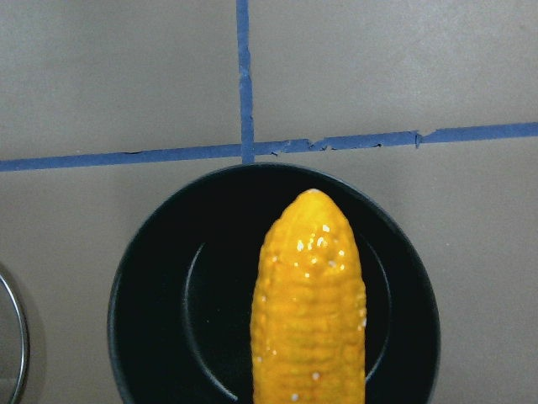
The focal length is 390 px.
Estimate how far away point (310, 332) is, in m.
0.168
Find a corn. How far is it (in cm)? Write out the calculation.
Pixel: (308, 302)
Edge pixels: (253, 296), (365, 296)
Span in pixels = 365 − 253 = 112 px
Actual span ≈ 5.3 cm
Depth = focal length × actual span ÷ span in pixels = 390 × 5.3 ÷ 112 = 18.5 cm
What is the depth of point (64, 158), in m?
0.334
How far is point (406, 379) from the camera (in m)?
0.238
